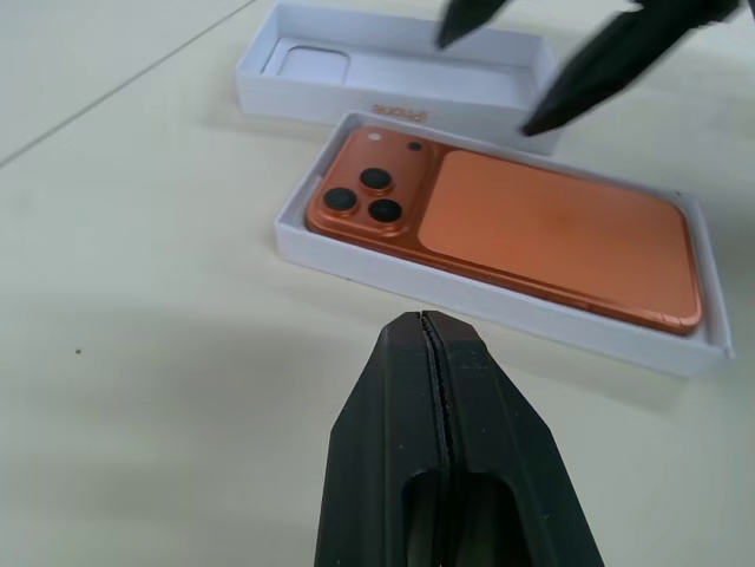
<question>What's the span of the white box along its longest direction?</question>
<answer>around 175 millimeters</answer>
